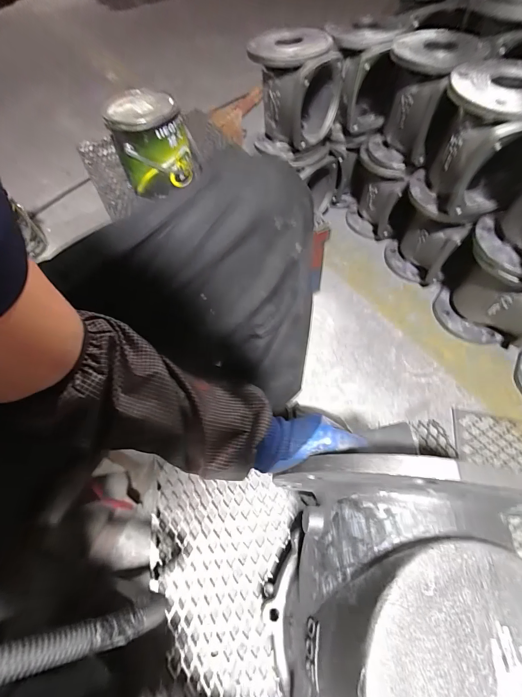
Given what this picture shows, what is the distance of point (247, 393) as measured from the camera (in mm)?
330

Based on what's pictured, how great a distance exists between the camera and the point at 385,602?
0.788 feet

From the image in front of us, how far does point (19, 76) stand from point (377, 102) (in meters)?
1.57

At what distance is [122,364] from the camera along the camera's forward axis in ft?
0.86

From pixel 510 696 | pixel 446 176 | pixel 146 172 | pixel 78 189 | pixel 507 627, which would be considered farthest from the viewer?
pixel 78 189

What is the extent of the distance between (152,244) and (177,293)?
0.157 ft

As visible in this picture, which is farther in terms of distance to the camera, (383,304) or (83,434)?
(383,304)

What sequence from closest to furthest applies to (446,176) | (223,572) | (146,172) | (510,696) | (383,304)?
(510,696) → (223,572) → (446,176) → (146,172) → (383,304)

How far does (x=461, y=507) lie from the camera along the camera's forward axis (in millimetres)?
296

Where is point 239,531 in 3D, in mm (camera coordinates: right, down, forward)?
(-37, 320, 534)

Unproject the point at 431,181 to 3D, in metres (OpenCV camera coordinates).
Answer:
(0.357, -0.349, 0.638)

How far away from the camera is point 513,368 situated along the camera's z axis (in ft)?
2.13

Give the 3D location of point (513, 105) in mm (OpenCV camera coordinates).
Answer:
(365, -351, 441)

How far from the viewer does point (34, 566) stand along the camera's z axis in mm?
494

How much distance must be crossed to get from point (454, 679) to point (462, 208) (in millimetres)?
647

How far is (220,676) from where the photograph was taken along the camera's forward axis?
44.5cm

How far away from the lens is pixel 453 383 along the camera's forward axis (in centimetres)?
65.1

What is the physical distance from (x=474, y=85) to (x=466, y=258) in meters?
0.32

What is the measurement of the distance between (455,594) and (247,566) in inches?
14.08

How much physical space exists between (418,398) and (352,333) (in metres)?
0.20

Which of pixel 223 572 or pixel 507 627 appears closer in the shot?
pixel 507 627

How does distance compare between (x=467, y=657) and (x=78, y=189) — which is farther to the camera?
(x=78, y=189)

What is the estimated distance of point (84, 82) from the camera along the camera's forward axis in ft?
4.02
